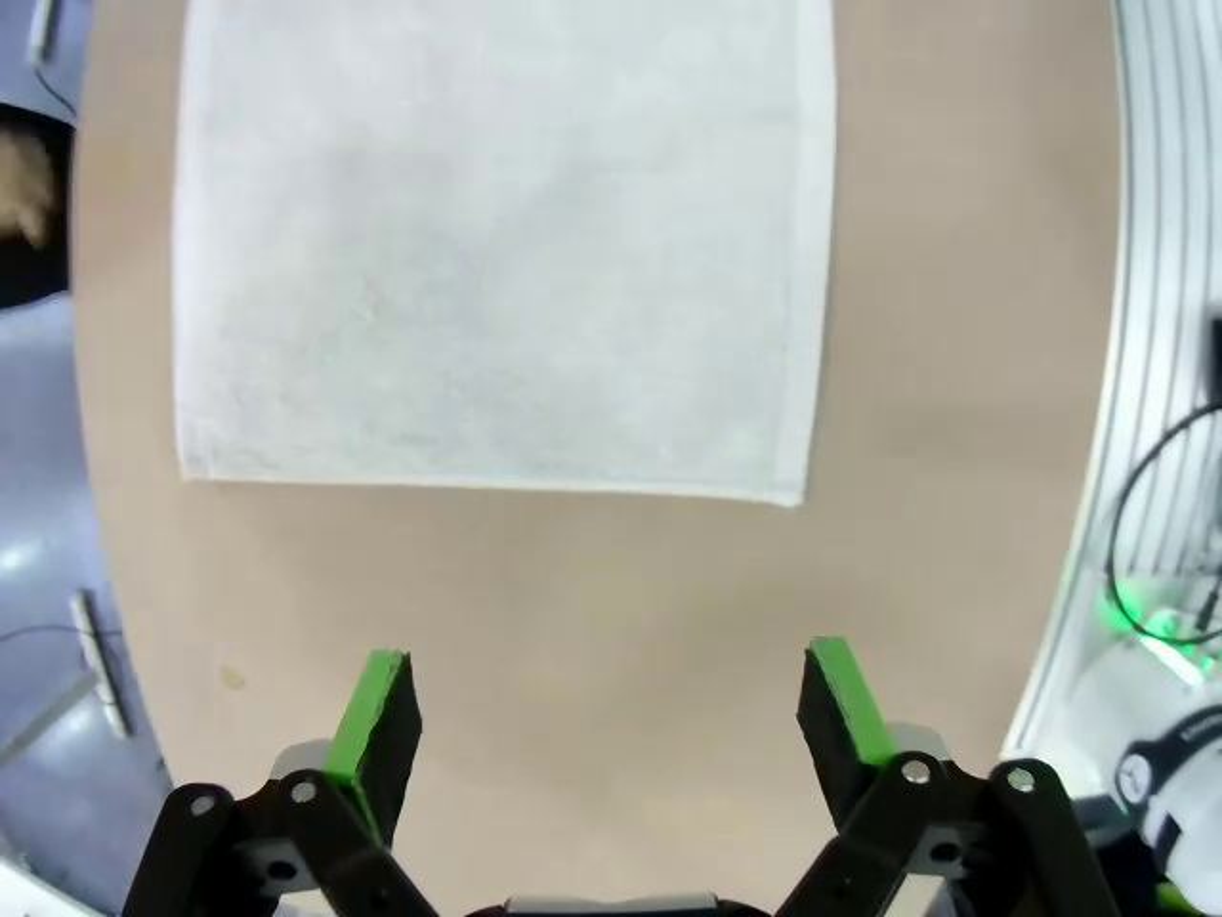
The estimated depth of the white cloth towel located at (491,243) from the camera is thirty-one centimetres.
